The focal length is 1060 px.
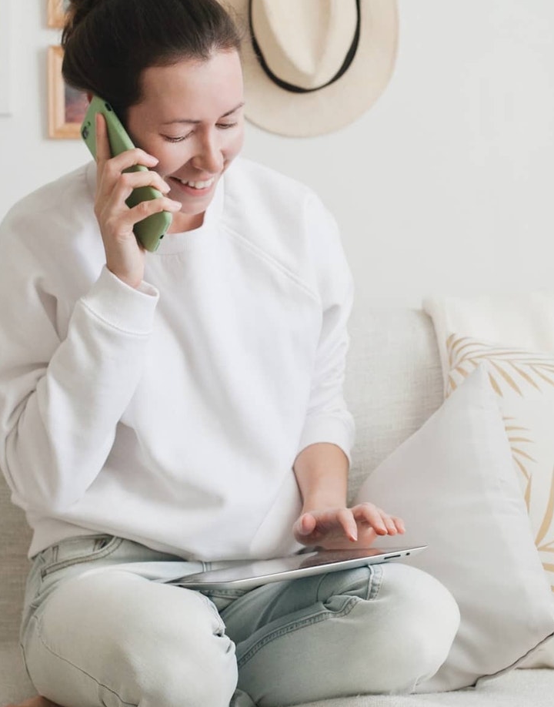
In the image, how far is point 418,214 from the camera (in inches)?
85.7

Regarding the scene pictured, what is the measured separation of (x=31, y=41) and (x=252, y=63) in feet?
1.47

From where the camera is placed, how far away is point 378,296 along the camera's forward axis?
7.21 feet

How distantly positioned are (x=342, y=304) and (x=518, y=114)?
2.84ft

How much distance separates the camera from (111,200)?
1238 millimetres

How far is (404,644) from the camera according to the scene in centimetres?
119

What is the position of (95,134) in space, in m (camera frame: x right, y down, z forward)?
(-0.22, -0.26, 1.28)

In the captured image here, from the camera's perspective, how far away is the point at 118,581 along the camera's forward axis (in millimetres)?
1212

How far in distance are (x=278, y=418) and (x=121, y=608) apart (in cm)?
36

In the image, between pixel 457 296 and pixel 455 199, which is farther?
pixel 455 199

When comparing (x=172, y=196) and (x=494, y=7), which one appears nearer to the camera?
(x=172, y=196)

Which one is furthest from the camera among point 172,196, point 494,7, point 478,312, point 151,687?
point 494,7

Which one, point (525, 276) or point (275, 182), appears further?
point (525, 276)

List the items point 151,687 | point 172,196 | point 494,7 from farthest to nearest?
point 494,7 > point 172,196 > point 151,687

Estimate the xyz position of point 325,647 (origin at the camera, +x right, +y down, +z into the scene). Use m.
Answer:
(0.06, 0.33, 1.22)

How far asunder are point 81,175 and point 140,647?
2.06 ft

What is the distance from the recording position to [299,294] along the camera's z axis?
1.44 m

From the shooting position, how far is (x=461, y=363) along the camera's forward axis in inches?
63.8

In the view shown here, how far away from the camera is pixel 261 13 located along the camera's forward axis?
209cm

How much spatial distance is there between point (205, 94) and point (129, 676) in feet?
2.15

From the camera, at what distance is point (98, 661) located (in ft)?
3.76

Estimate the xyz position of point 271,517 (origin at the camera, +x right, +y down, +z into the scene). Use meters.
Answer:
(-0.01, 0.21, 1.40)

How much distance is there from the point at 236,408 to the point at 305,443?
15cm
